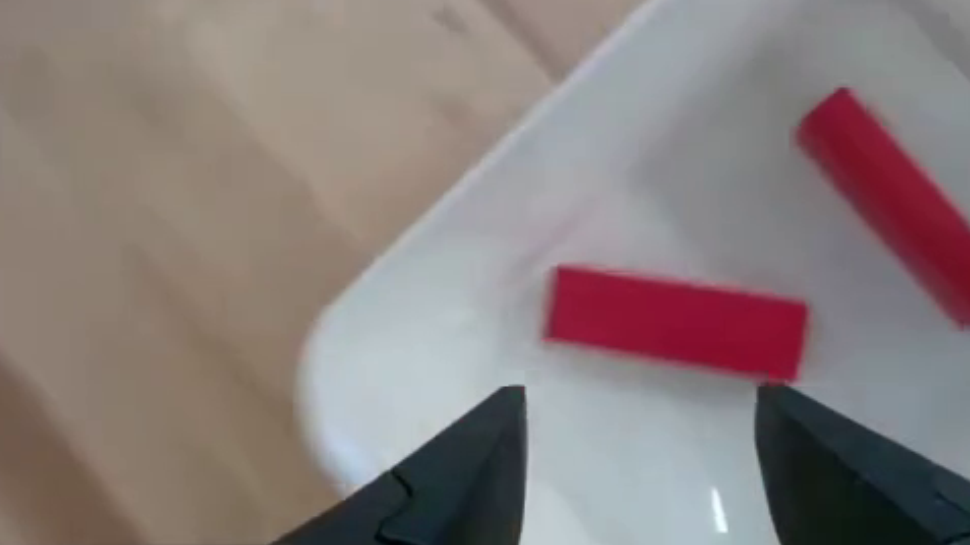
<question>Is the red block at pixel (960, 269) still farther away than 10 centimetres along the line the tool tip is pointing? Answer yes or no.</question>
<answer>No</answer>
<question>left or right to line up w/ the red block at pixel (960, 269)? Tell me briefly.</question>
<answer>For the red block at pixel (960, 269), it's right.</answer>
